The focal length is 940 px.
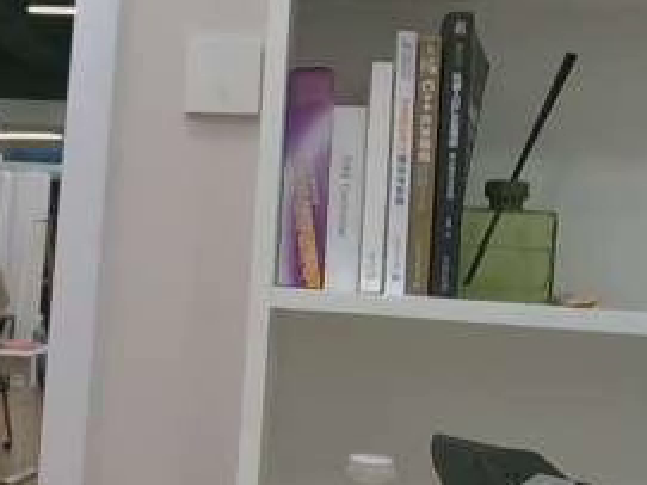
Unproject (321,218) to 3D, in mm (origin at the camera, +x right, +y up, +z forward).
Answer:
(-5, 22, 870)

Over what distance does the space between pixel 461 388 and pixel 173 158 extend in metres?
0.41

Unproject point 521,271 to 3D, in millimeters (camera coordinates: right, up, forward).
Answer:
(182, -27, 925)

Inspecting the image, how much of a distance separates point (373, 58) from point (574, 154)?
237mm

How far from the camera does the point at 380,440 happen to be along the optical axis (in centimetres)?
103.4

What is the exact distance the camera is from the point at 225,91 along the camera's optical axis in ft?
3.50

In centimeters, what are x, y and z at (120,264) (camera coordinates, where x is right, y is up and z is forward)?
(-23.5, -2.5, 105.9)

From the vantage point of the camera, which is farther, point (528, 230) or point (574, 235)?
point (574, 235)

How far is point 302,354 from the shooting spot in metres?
1.04

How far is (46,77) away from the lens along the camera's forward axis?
642.1 centimetres

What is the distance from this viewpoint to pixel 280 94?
0.81 metres

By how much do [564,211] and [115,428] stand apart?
0.55 metres

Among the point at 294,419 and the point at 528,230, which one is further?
the point at 294,419

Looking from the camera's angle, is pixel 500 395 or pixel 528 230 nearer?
pixel 528 230

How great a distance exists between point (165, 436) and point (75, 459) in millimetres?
107

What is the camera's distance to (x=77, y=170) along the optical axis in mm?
1048

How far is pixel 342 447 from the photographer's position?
1.03 metres

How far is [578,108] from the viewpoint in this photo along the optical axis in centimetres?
105.9

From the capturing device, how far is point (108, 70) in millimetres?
1058

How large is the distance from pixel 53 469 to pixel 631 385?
0.63 meters

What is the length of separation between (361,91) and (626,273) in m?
0.34
